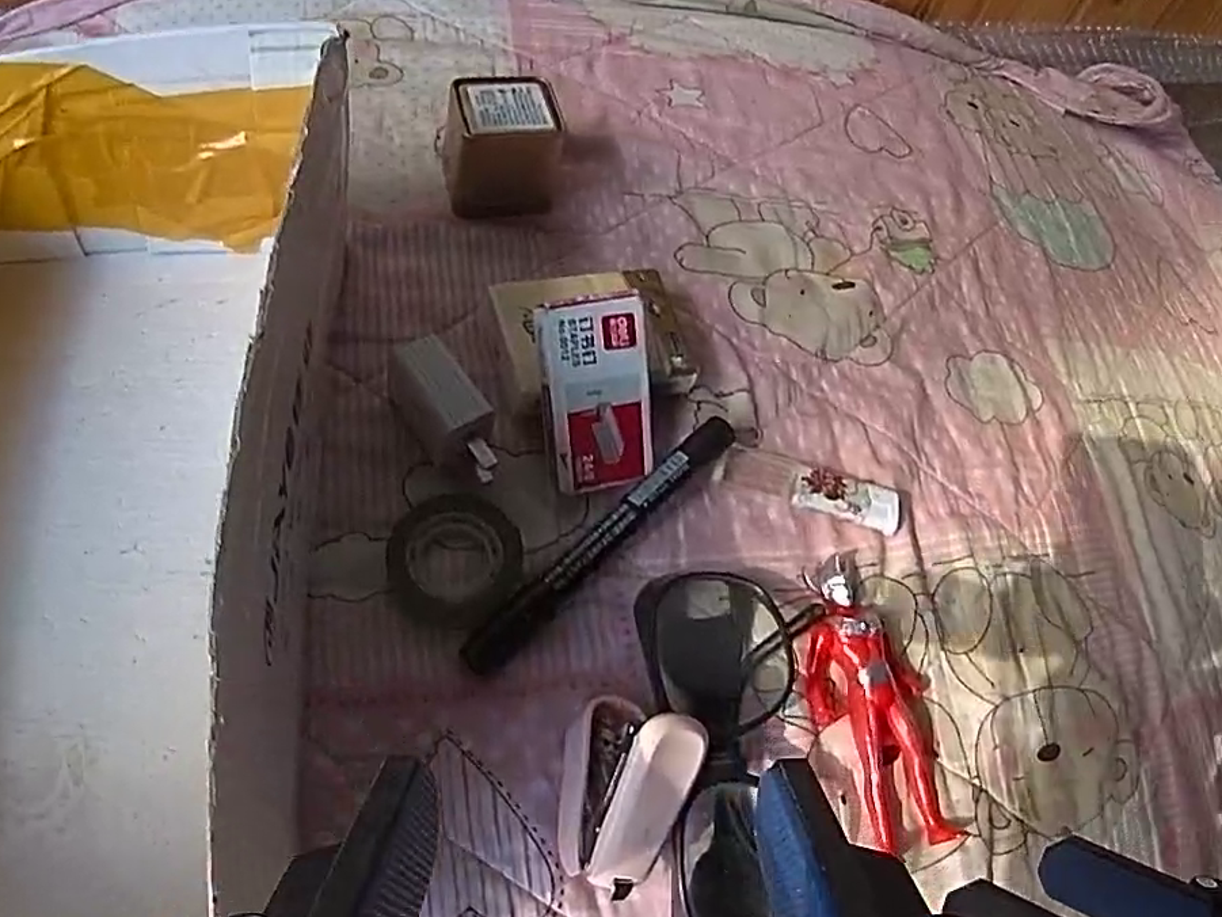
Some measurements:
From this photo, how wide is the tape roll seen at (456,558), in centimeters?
5.1 cm
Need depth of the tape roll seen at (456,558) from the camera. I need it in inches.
11.7 in
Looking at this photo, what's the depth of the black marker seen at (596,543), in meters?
0.297 m
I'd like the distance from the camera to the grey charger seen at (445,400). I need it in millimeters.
291 mm
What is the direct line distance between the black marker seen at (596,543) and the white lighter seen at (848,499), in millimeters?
110 mm
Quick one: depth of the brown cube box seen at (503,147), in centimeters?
33.2 cm
